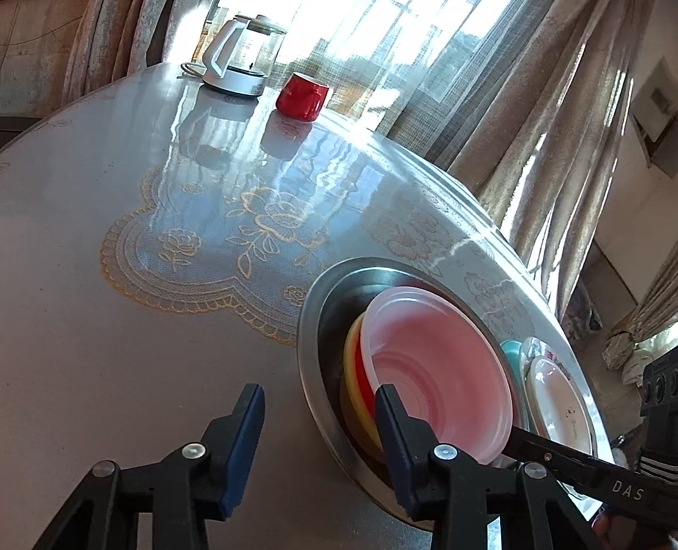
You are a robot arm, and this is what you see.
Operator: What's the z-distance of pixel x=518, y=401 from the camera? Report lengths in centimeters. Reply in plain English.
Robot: Relative to the camera, pixel x=518, y=401 sits at a depth of 18.5 cm.
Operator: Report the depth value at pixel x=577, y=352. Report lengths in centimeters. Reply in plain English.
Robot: The picture puts pixel x=577, y=352 at a depth of 170.2 cm.
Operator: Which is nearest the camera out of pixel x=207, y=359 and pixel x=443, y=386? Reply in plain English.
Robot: Comparing pixel x=207, y=359 and pixel x=443, y=386, the smaller distance from the camera belongs to pixel x=207, y=359.
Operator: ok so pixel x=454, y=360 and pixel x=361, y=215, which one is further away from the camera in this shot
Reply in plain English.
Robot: Of pixel x=454, y=360 and pixel x=361, y=215, the one with the larger depth is pixel x=361, y=215.
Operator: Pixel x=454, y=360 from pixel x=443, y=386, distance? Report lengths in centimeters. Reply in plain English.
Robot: As the crow flies, pixel x=454, y=360 to pixel x=443, y=386 is 1.9 cm.
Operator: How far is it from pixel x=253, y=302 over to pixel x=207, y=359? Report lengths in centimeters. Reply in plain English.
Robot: The direct distance between pixel x=253, y=302 and pixel x=207, y=359 works out to 5.6 cm.
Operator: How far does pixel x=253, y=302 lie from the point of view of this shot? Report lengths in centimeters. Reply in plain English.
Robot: Pixel x=253, y=302 lies at roughly 20.3 cm from the camera.
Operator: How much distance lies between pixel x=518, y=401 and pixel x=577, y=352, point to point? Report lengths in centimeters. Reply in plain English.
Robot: Between pixel x=518, y=401 and pixel x=577, y=352, the distance is 223.7 cm.
